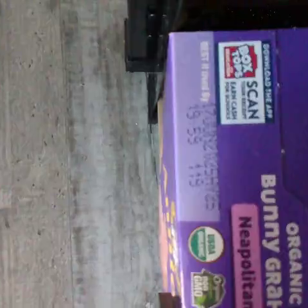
1. what's the real distance the surface at 51,280 to the concrete floor at pixel 26,155
(in m)
roughly 0.128 meters
2. what's the real distance the surface at 119,117 to the surface at 89,256
(in m)
Around 0.144 meters.
3. which of the surface at 237,156 and the concrete floor at pixel 26,155 does the camera see from farther away
The concrete floor at pixel 26,155 is the more distant one.
4. please estimate depth for the surface at 119,117
(in m)
That's 0.400 meters.
5. How far is the surface at 118,29 from where the picture was taken in m?
The surface at 118,29 sits about 0.409 meters away.
6. Compute the depth of the surface at 51,280 in camera coordinates. (in m)
Its depth is about 0.378 meters.
7. Estimate, in the real 3D scene, the distance from the surface at 237,156 to the surface at 127,191. (in m)
About 0.271 meters.
8. What's the camera's distance to the surface at 126,259 in m?
About 0.386 meters.
